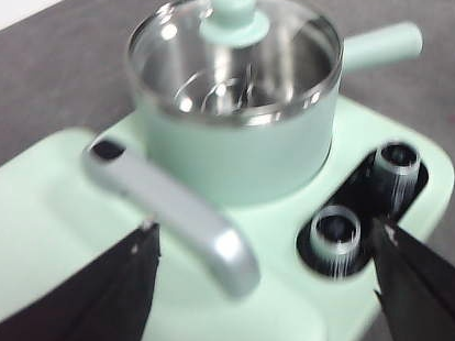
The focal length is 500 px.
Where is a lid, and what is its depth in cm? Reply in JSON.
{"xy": [286, 45], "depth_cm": 41.9}
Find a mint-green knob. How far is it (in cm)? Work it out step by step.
Position in the image: (234, 23)
Edge pixels: (212, 6), (269, 28)
Span in pixels = sqrt((269 - 212)**2 + (28 - 6)**2) = 61 px
Actual span ~ 4.2 cm
Depth = focal length * actual span / span in pixels = 500 * 4.2 / 61 = 34.4 cm
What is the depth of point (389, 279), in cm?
10.6
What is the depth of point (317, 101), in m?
0.33
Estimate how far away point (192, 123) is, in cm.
31.7
